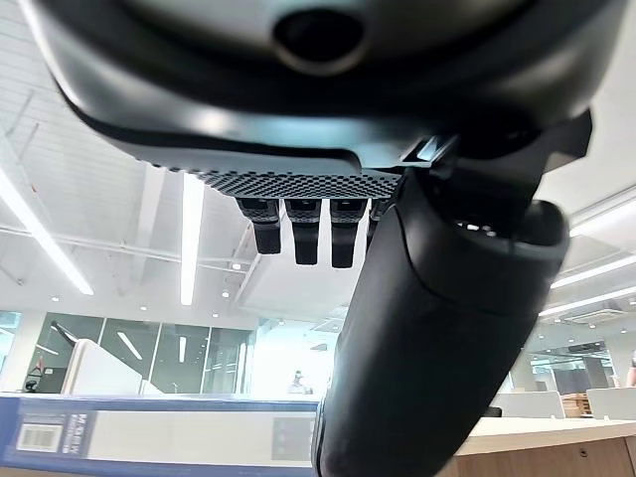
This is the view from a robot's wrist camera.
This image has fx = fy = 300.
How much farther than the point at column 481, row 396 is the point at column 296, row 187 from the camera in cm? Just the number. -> 2.5
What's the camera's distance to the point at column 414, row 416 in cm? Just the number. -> 7.0
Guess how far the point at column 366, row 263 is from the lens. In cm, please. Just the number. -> 7.3
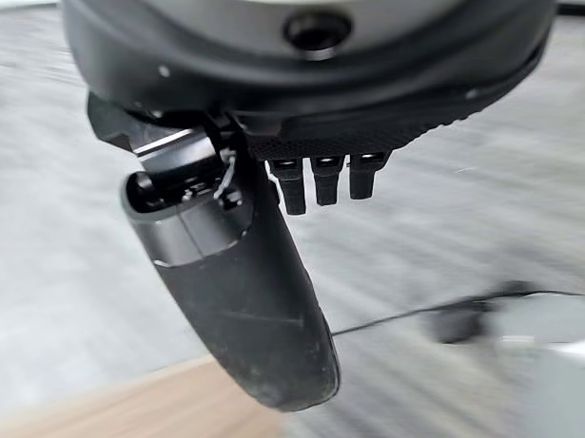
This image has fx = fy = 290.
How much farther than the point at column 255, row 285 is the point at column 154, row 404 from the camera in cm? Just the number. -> 20.6
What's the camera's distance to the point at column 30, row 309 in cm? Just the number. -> 113.0
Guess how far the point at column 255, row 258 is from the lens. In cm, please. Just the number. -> 6.4
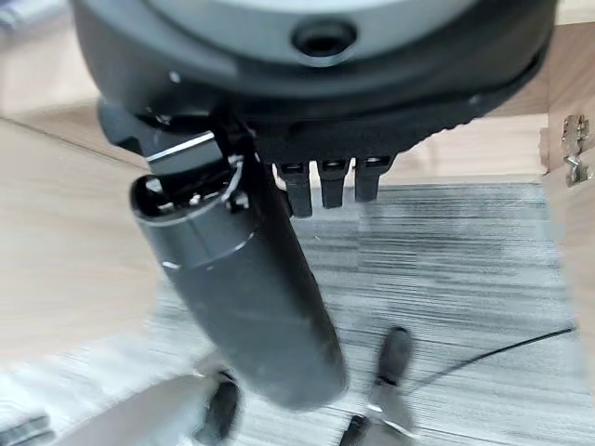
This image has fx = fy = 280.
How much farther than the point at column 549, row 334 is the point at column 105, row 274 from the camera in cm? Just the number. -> 10.6
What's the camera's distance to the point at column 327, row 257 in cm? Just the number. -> 67.5
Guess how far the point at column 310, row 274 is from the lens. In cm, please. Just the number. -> 8.1
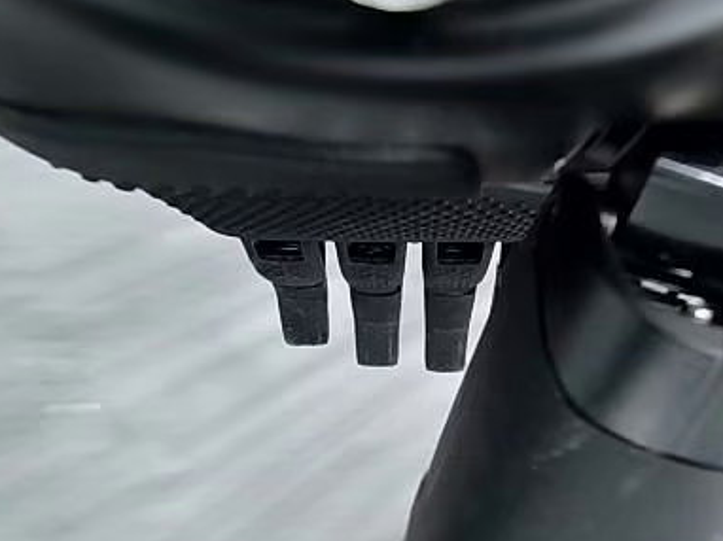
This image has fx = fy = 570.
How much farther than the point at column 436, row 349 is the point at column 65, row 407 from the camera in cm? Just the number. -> 41.2
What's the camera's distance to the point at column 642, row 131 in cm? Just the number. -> 5.6
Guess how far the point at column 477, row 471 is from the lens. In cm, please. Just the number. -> 6.6
